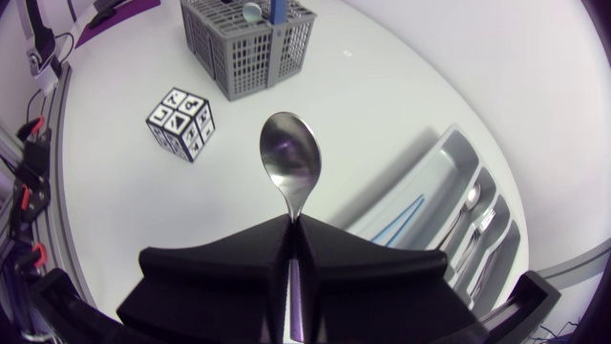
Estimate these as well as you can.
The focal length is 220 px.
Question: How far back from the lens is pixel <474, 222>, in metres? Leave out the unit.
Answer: 0.255

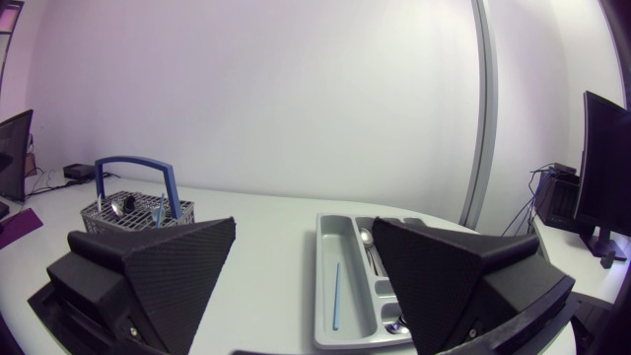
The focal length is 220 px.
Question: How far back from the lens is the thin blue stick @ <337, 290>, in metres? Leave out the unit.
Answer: 0.347

